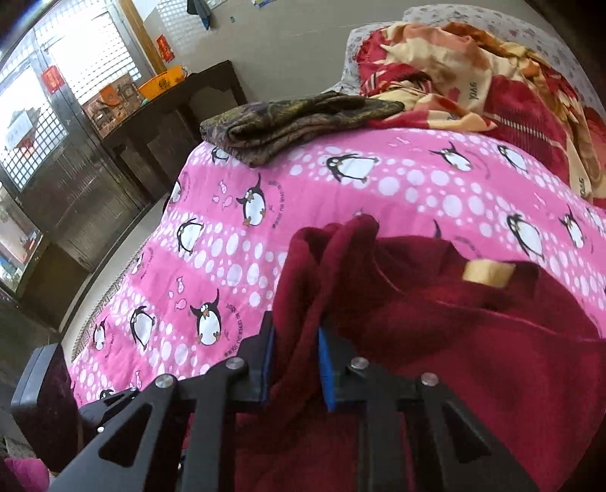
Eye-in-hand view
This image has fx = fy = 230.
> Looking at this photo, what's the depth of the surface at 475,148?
about 19.2 cm
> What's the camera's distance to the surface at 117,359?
about 23.3 cm
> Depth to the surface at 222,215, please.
about 27.7 cm
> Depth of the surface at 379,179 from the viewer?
about 19.3 cm
